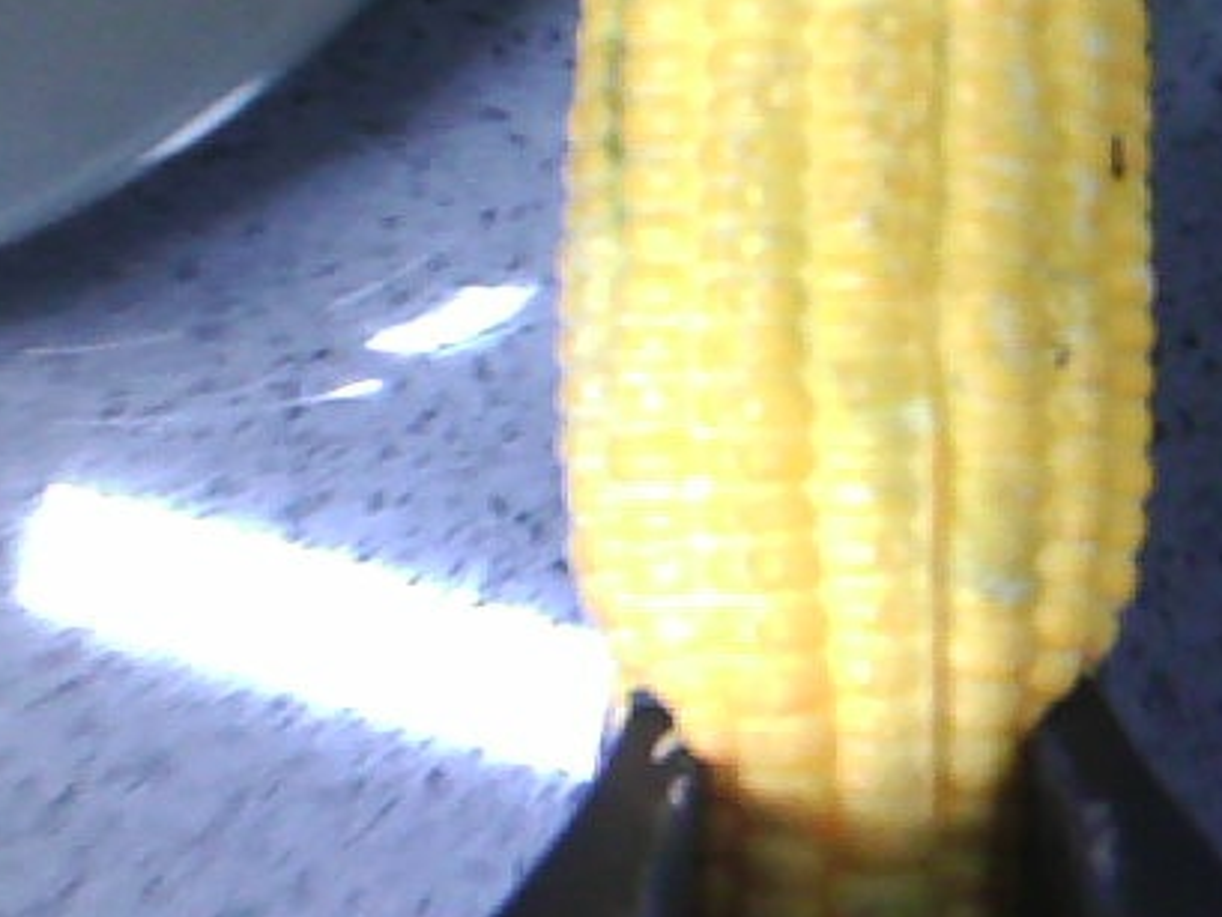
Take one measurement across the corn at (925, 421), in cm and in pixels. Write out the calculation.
Actual size ≈ 4.2 cm
Edge pixels: (563, 421), (1145, 421)
Apparent size = 1145 − 563 = 582 px
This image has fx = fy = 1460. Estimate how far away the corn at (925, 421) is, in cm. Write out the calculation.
Distance from the camera = focal length × actual size / apparent size = 1460 × 4.2 / 582 = 10.5 cm
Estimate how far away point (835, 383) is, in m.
0.097
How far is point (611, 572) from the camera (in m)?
0.101
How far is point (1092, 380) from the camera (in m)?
0.103
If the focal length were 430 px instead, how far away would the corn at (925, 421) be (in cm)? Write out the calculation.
Distance from the camera = focal length × actual size / apparent size = 430 × 4.2 / 582 = 3.1 cm
